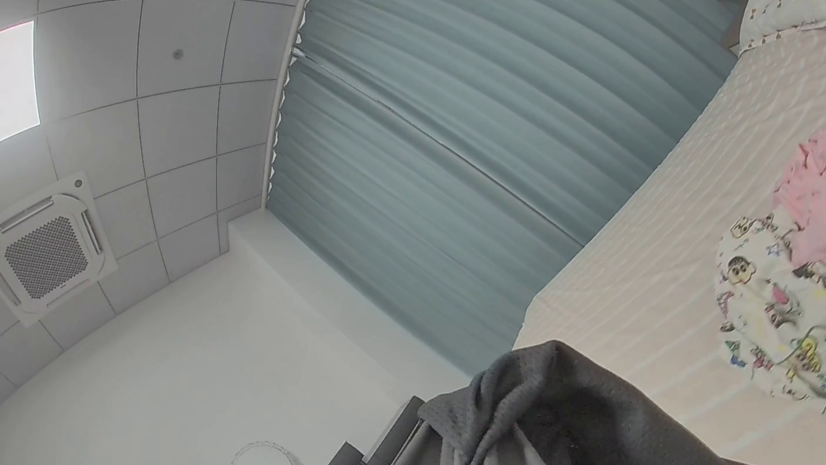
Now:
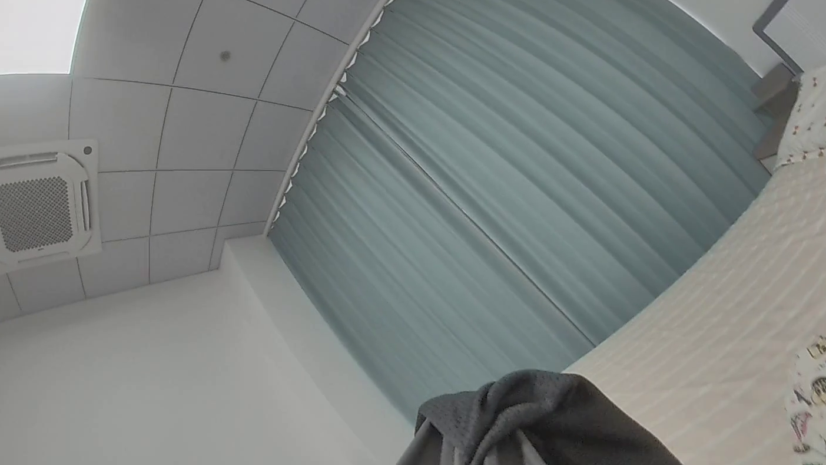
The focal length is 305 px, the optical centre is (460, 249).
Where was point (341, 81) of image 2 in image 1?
[297, 43]
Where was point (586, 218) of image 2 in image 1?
[558, 129]
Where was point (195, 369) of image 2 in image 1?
[231, 345]
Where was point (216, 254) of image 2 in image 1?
[224, 237]
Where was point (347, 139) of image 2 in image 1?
[316, 98]
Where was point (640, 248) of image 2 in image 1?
[615, 150]
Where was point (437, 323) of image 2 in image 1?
[438, 253]
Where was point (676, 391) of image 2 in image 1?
[636, 281]
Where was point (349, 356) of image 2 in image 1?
[366, 300]
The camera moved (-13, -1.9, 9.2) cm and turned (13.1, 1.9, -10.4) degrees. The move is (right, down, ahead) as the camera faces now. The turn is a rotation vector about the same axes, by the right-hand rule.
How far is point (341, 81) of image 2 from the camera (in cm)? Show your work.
Match in image 1: (297, 43)
Lens distortion: too large to triangulate
Estimated depth ~ 216.4 cm
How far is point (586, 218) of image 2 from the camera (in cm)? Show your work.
Match in image 1: (558, 129)
Lens distortion: too large to triangulate
Estimated depth ~ 158.8 cm
